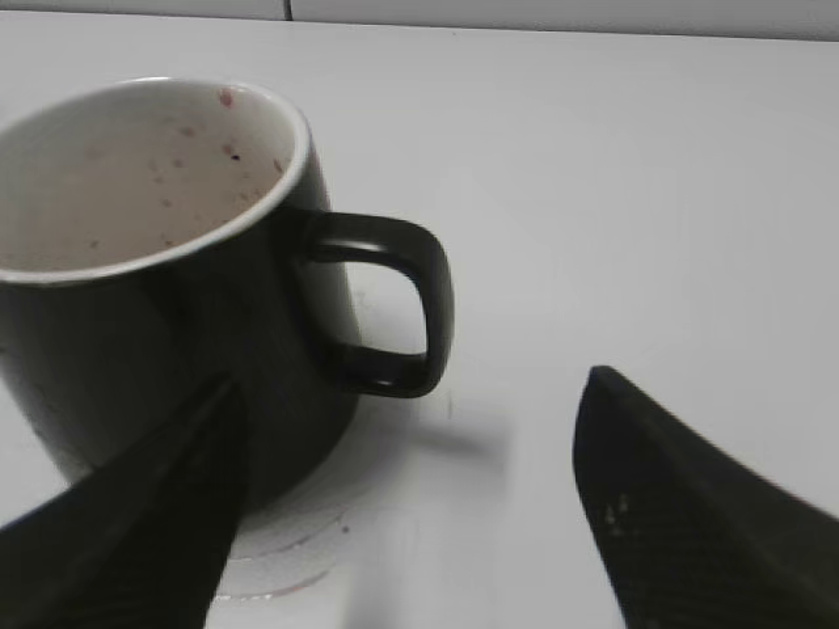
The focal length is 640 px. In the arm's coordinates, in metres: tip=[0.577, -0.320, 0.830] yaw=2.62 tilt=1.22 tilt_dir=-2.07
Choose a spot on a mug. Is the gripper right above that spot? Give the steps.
Mug: pixel (190, 265)
Spot straight below the gripper: (429, 563)
Gap right in the picture ≈ -0.040 m
Gap up in the picture ≈ 0.021 m
Picture right, in the arm's axes = (cos(yaw), sin(yaw)) = (cos(2.62), sin(2.62)) = (-0.867, 0.498)
Picture up, in the arm's axes = (-sin(yaw), cos(yaw)) = (-0.498, -0.867)
Move = gap right × picture right + gap up × picture up = -0.040 × (-0.867, 0.498) + 0.021 × (-0.498, -0.867) = (0.024, -0.038) m
Target = tip + move = (0.577, -0.320) + (0.024, -0.038) = (0.601, -0.358) m
Distance to move = √(0.024² + (-0.038)²) = 0.045 m
Lined up (within 0.02 m)? 0.045 ≥ 0.02, so no
